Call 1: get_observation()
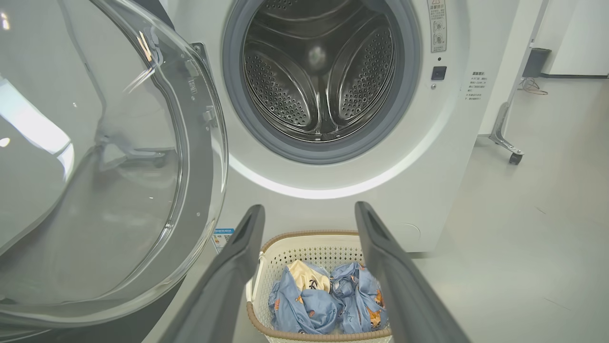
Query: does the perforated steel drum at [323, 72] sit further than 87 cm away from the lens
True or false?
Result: false
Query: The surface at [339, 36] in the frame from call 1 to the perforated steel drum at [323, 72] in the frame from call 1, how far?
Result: 9.2 cm
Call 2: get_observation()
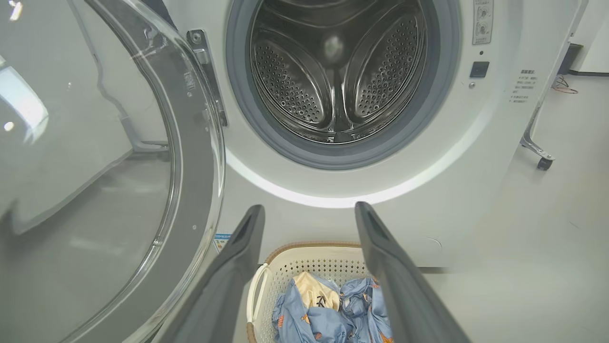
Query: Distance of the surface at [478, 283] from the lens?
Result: 50.2 cm
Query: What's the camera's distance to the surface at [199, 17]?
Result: 28.8 cm
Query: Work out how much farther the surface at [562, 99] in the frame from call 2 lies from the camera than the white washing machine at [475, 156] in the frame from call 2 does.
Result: 115.3 cm
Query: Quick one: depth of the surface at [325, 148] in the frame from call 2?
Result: 39.4 cm
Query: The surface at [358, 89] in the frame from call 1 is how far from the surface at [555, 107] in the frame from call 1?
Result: 184.3 cm
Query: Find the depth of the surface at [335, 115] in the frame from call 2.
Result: 63.0 cm
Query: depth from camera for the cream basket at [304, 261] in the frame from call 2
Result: 46.3 cm
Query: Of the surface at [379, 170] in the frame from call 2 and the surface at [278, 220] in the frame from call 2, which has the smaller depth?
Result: the surface at [379, 170] in the frame from call 2
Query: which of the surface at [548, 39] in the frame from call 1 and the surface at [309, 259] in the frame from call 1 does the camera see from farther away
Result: the surface at [548, 39] in the frame from call 1
